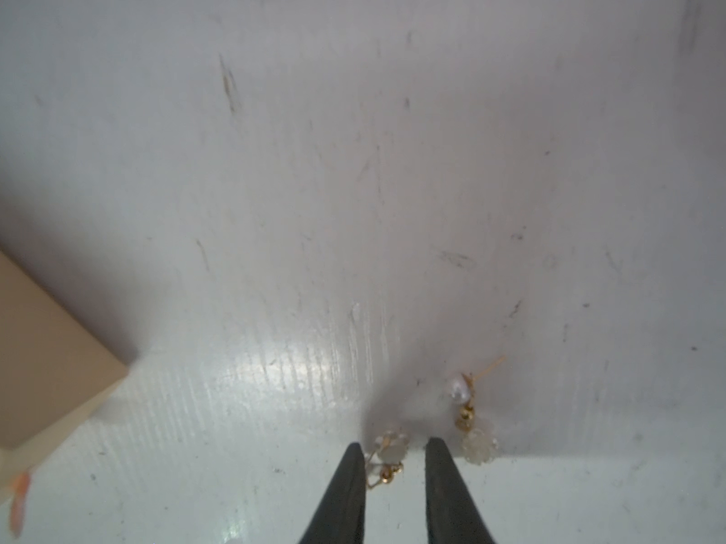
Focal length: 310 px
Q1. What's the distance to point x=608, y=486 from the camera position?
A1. 9.6 centimeters

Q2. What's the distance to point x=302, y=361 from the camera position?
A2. 9.2 centimeters

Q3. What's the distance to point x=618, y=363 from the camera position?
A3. 8.5 centimeters

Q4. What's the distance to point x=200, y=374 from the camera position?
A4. 9.6 centimeters

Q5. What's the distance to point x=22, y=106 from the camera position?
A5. 7.9 centimeters

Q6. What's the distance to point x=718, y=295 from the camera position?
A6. 7.8 centimeters

